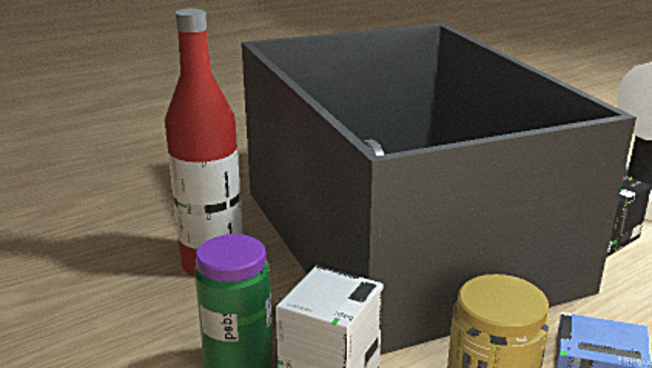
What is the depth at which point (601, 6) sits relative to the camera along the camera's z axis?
2.167 metres

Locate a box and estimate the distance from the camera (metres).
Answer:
(603, 351), 0.706 metres

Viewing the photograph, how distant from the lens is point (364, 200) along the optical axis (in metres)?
0.680

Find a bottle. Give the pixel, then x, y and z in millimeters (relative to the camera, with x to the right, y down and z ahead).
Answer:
(201, 147), at (-132, -39, 808)

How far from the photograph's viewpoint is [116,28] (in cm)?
188.0

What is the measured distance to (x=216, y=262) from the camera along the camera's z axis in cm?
66.5

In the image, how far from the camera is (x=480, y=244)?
739 millimetres

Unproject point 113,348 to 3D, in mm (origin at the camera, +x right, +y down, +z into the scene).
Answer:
(-216, 169, 766)

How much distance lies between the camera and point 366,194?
0.674 meters

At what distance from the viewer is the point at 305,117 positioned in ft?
2.605

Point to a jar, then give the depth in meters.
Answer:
[497, 345], 0.626 meters

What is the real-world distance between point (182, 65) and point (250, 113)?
0.697 feet

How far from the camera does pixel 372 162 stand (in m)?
0.649

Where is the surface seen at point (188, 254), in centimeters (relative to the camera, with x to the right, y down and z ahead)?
(-15.9, 8.3, 87.5)
